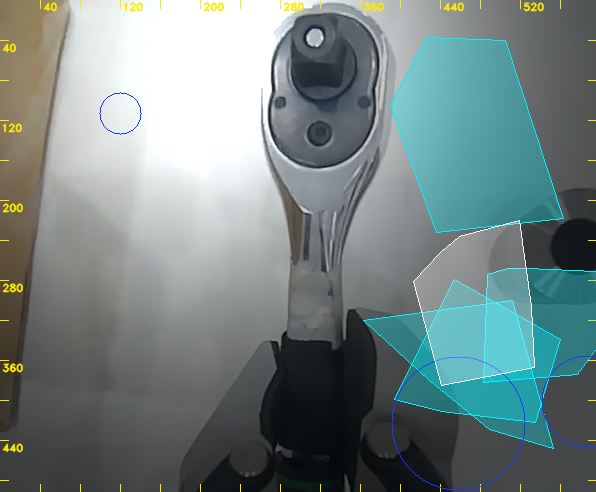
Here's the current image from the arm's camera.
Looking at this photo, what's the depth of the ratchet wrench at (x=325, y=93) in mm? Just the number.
93
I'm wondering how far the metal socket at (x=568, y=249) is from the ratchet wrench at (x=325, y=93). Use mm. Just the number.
104
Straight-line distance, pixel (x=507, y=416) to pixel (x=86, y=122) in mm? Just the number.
255
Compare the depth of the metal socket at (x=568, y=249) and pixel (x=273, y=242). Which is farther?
pixel (x=273, y=242)
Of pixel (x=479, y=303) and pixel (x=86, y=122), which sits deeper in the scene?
pixel (x=86, y=122)
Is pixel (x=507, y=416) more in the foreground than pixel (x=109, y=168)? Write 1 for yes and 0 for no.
1
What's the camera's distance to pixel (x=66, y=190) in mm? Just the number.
244
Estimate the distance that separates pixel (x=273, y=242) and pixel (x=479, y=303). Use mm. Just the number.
101
